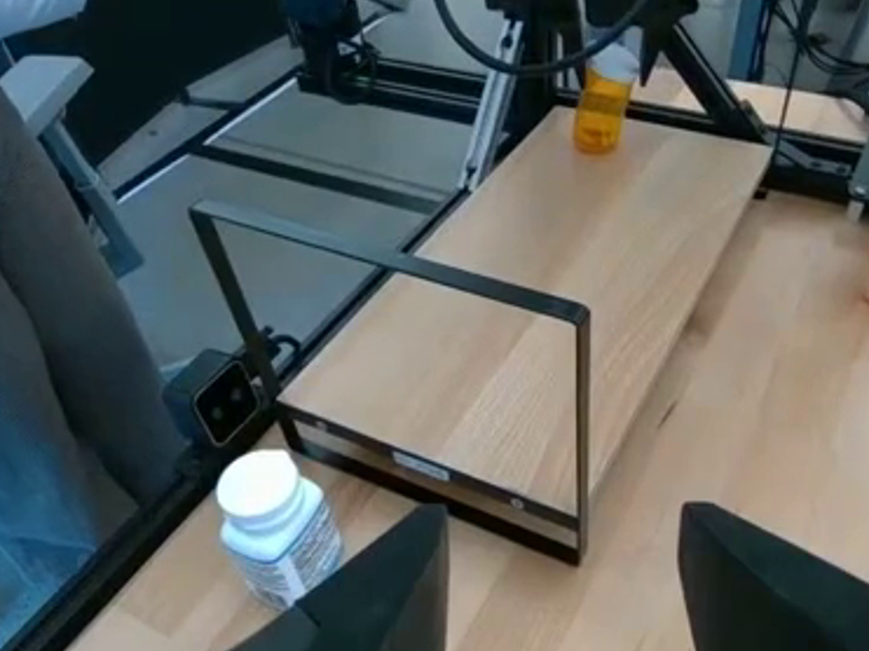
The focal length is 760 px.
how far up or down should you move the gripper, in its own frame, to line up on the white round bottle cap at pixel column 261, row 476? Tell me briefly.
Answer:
You'd move 104 mm down.
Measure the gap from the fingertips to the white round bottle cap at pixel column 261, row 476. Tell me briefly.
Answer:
About 290 mm.
